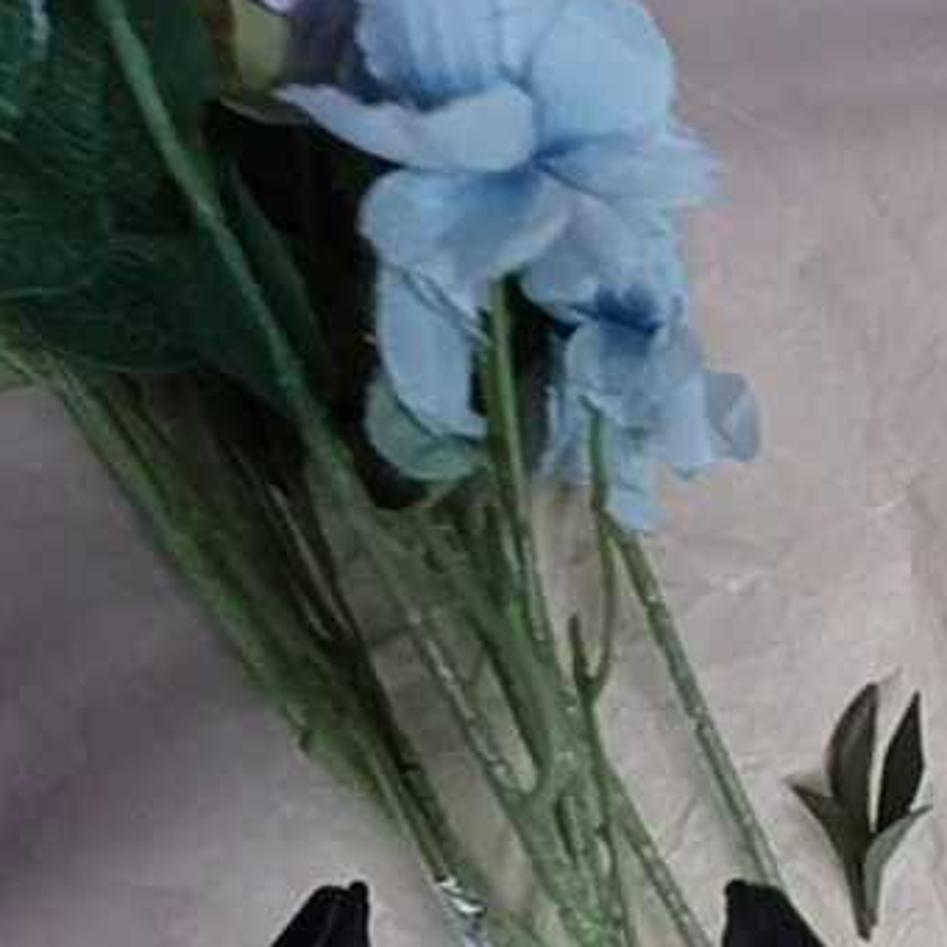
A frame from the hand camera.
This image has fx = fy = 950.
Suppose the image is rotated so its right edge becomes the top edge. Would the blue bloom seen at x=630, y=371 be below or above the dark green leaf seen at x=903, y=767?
Below.
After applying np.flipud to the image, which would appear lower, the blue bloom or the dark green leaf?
The blue bloom.
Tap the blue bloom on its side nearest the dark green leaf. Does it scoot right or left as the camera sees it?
Left.
